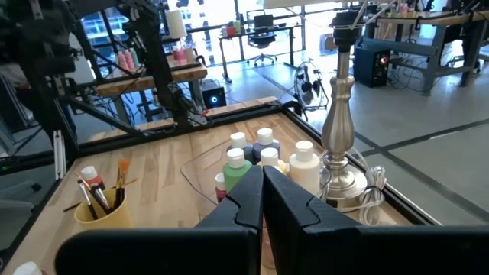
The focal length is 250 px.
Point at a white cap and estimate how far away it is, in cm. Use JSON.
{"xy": [237, 161], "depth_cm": 39.1}
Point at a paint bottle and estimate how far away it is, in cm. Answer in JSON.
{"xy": [265, 142], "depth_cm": 44.4}
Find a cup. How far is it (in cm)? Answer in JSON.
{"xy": [118, 220], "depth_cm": 40.9}
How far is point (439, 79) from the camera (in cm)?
330.9
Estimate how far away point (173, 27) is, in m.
2.198
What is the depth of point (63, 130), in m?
0.752
